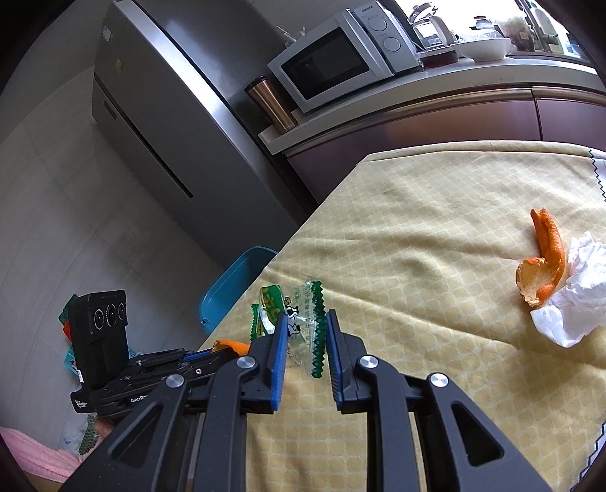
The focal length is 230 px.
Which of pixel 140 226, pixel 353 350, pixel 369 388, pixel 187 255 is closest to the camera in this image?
pixel 369 388

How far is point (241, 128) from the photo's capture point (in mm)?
618

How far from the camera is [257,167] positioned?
66.9 cm

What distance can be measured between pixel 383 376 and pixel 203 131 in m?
0.782

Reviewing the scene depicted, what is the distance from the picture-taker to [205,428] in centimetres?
4.5

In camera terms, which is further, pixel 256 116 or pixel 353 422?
pixel 256 116

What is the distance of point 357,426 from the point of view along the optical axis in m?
0.117

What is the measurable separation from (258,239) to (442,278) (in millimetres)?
905

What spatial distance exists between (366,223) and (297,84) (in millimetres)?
695

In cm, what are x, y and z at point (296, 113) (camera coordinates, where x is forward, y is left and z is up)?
(70.5, 3.0, 53.0)

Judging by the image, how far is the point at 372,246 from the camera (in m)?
0.218

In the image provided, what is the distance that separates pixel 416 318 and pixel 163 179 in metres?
1.226

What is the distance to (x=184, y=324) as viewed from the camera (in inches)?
54.24

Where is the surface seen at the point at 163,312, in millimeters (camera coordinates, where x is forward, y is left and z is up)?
(1278, 910, -323)

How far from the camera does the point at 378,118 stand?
448 mm

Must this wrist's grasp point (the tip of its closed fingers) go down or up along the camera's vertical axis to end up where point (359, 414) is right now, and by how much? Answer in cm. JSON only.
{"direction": "down", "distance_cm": 6.0}

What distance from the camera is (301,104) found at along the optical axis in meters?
0.694

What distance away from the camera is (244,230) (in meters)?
0.988

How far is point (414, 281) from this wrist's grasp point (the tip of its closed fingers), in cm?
9.4

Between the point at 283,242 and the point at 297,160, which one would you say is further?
the point at 283,242

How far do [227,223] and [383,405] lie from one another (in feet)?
3.467

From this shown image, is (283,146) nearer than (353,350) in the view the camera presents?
No

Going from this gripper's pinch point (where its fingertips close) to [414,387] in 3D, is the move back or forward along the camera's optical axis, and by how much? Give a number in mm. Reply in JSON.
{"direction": "back", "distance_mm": 65}

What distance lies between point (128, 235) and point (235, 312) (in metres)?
1.314

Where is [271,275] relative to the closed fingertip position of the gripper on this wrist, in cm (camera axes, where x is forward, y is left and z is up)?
(15.6, 4.2, 2.1)

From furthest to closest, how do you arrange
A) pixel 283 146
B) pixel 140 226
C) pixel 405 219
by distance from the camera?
pixel 140 226 → pixel 283 146 → pixel 405 219

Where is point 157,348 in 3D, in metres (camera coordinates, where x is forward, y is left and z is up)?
(1.227, 0.964, -0.563)
